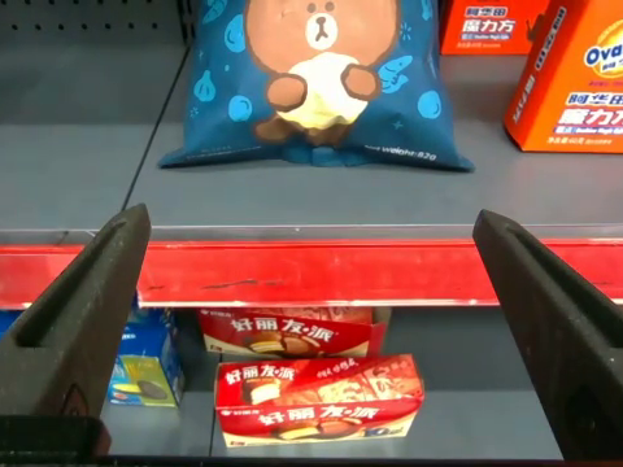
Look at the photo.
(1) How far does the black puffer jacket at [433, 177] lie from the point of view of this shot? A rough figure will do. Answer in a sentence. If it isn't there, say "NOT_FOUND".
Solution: NOT_FOUND
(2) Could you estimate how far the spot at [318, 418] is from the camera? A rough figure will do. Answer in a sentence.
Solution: That's 51 centimetres.
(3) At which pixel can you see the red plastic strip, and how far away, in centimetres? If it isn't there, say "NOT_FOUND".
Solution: [300, 271], 25 centimetres
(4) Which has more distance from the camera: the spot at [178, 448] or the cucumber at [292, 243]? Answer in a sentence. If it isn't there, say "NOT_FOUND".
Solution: NOT_FOUND
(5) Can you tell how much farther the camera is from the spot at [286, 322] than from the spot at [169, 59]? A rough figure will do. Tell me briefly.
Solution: Around 16 centimetres deeper.
